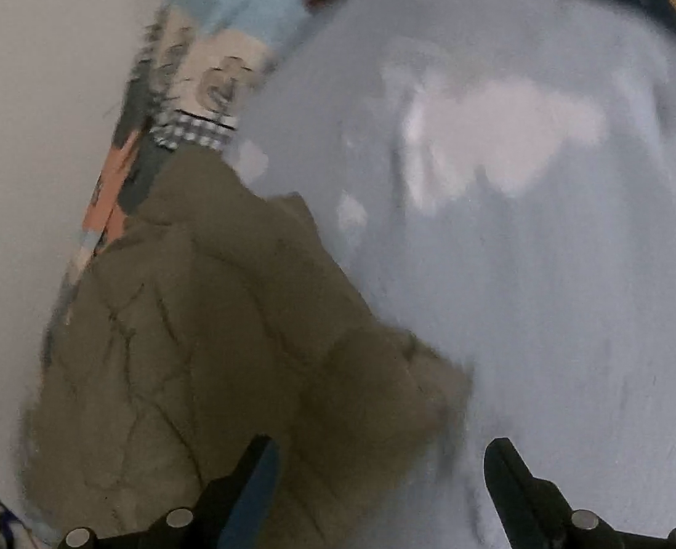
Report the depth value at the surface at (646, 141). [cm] 13.9 cm
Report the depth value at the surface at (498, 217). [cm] 18.2 cm
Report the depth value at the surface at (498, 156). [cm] 19.6 cm
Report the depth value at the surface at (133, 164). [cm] 55.7 cm
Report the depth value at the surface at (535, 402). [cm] 13.6 cm
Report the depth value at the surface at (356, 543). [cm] 16.8 cm
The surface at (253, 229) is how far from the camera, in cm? 21.2 cm
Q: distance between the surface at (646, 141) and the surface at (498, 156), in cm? 8.7 cm
